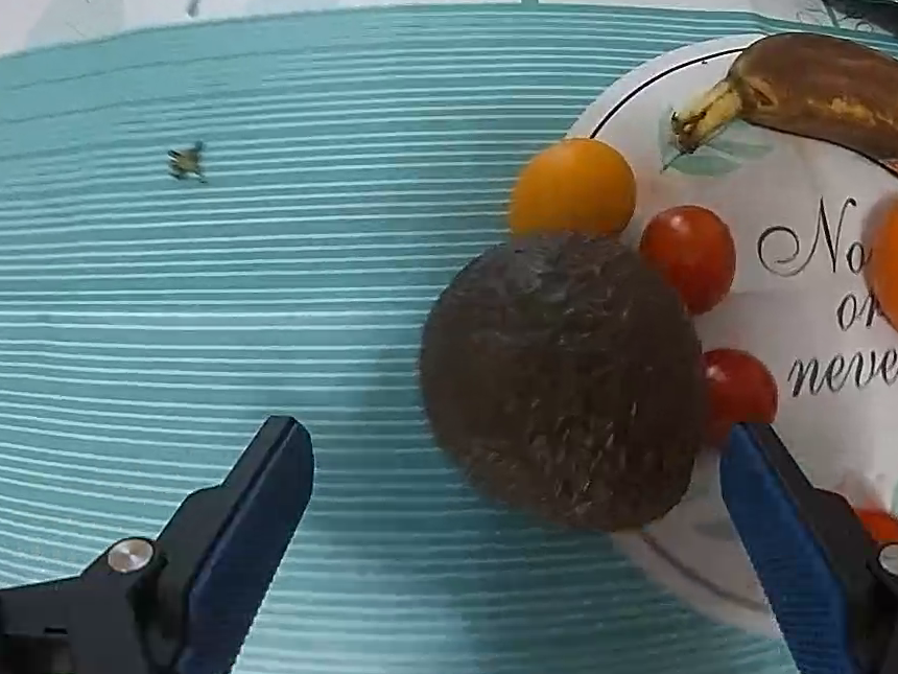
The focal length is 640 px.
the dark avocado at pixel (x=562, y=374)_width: 2.3 in
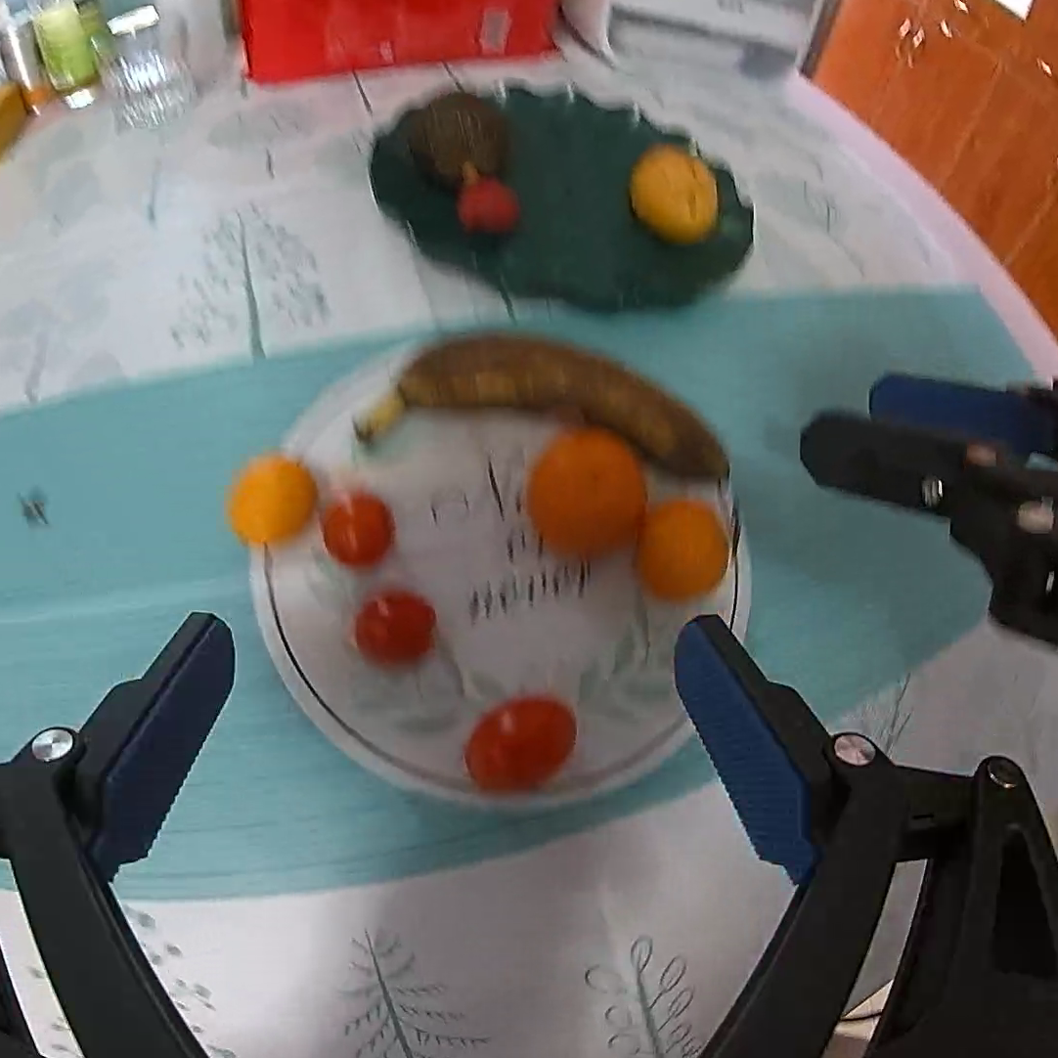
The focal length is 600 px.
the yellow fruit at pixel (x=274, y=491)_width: 1.2 in
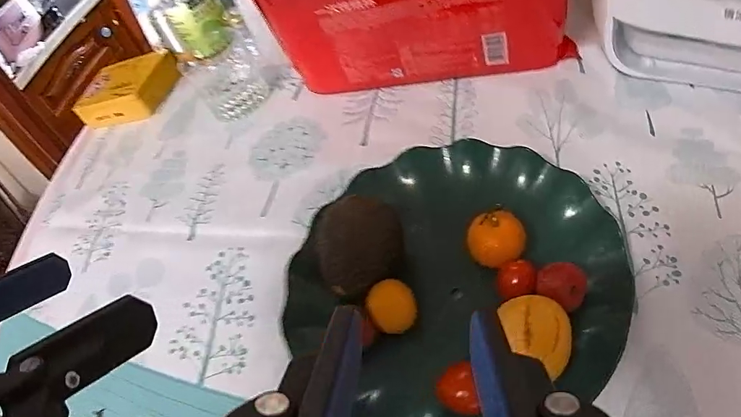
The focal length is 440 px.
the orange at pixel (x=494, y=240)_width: 1.6 in
